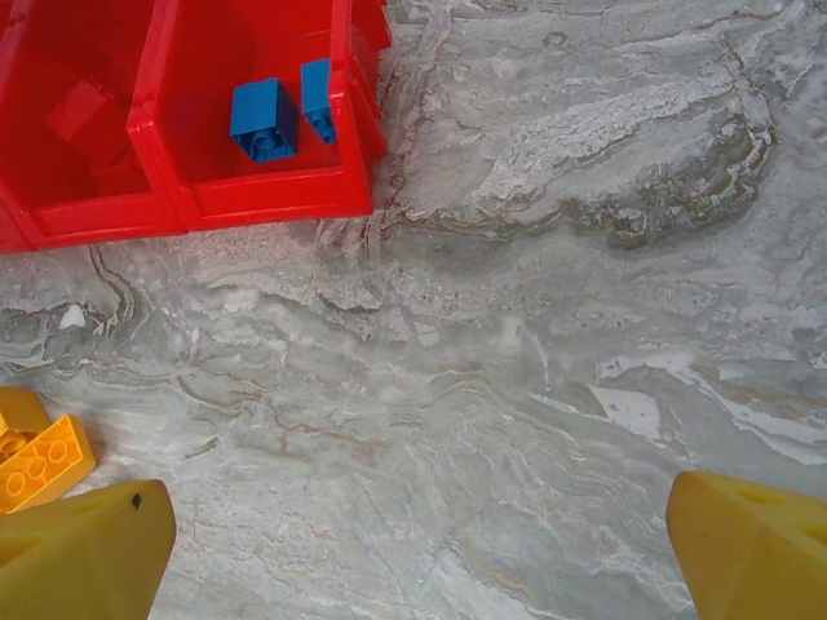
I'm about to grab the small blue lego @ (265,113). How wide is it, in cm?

4.2 cm.

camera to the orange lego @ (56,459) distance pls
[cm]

29.7 cm.

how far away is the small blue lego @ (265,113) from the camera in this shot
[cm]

31.4 cm.

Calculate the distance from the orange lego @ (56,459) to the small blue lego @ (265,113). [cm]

24.5 cm.

